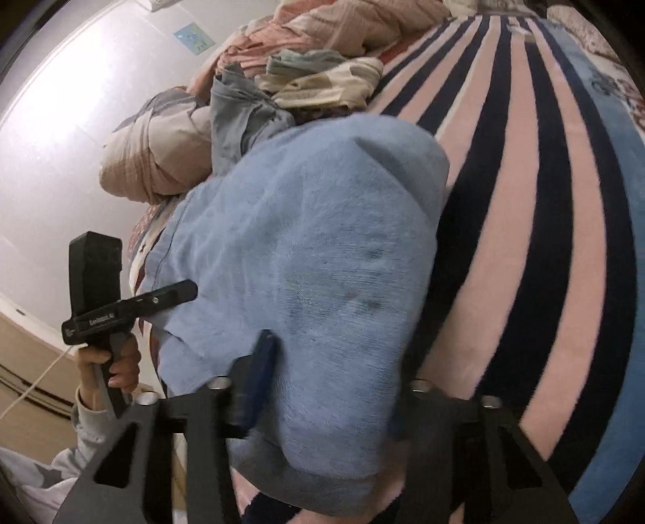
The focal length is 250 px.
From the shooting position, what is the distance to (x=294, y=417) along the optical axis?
0.086 m

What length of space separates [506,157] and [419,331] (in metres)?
0.164

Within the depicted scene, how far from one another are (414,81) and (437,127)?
0.180m

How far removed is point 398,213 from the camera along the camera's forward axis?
9.2 centimetres

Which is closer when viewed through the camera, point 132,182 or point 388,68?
point 388,68

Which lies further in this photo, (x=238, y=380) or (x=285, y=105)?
(x=285, y=105)

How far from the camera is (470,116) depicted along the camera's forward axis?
0.619 feet

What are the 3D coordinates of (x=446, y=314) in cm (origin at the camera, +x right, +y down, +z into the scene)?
(7.3, 2.3, 12.7)

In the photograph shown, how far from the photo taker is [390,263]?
0.291ft

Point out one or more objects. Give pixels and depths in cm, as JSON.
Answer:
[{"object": "rolled duvet", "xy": [161, 153], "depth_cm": 45.8}]

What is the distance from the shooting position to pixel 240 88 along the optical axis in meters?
0.321

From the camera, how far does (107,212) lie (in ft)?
4.796

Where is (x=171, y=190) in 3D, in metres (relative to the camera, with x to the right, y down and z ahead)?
(-0.393, -0.223, 0.557)

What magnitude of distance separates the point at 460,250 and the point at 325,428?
128mm

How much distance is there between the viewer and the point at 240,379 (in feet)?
0.269

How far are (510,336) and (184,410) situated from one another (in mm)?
150

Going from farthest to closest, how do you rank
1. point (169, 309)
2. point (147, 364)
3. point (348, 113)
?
point (147, 364)
point (348, 113)
point (169, 309)

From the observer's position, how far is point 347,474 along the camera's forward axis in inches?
3.01
